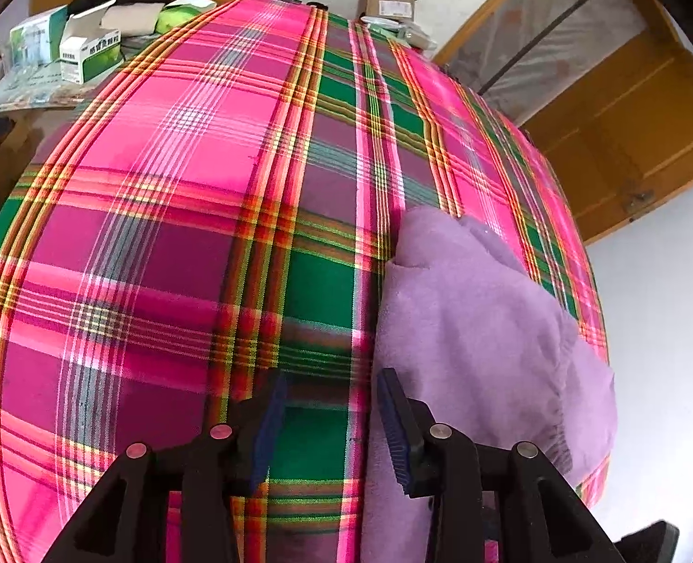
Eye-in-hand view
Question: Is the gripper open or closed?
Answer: The gripper is open.

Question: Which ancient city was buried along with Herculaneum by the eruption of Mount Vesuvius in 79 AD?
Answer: Pompeii

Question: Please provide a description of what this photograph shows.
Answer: A piece of purple fabric lies on a surface covered with a brightly coloured plaid cloth, with black gripper fingers in the foreground and small boxes and wooden-framed doors in the background.

Question: Is point 500,281 nearer than 30 centimeters to the camera or not?
Answer: yes

Question: From the camera's point of view, is the folded purple fleece garment at 473,334 more than 11 centimeters away?
Answer: yes

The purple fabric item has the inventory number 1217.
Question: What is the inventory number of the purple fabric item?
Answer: 1217

